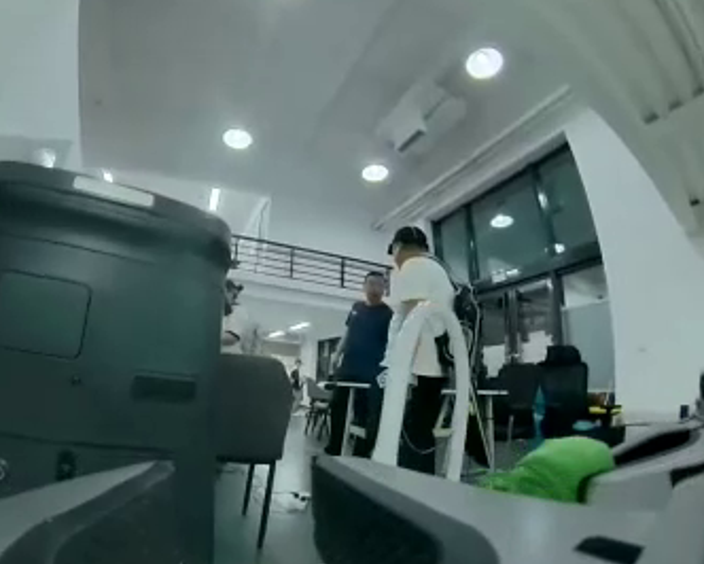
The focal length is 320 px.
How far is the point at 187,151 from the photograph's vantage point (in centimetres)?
507.5

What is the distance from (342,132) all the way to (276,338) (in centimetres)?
393.0

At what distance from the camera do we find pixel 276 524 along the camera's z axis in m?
1.30

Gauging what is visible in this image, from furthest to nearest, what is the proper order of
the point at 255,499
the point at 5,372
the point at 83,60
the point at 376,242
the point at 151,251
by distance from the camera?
1. the point at 376,242
2. the point at 83,60
3. the point at 255,499
4. the point at 151,251
5. the point at 5,372

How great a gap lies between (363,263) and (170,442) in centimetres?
690.1

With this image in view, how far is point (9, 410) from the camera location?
254mm

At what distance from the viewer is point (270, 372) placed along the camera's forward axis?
1106 mm

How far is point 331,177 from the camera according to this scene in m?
6.32

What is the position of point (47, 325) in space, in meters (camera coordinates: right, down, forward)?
(-0.435, 0.059, 0.320)

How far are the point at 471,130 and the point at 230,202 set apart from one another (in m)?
4.55

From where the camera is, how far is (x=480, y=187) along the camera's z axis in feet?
19.34

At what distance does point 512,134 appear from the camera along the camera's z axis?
199.26 inches

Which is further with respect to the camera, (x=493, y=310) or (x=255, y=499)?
(x=493, y=310)

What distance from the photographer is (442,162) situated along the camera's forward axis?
6041 millimetres

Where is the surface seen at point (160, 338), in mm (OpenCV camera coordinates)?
(-308, 91, 447)

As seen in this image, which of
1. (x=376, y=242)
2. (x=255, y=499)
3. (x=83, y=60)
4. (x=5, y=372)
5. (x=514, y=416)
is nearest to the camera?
(x=5, y=372)

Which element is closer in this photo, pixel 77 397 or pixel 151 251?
pixel 77 397

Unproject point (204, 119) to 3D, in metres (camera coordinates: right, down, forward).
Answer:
(-2.257, -2.766, 4.604)

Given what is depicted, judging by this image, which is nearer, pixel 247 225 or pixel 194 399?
pixel 194 399

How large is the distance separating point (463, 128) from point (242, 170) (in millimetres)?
4000

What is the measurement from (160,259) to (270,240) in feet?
19.51

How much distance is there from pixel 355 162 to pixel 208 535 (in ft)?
20.36

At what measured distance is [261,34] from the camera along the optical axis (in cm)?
361.8
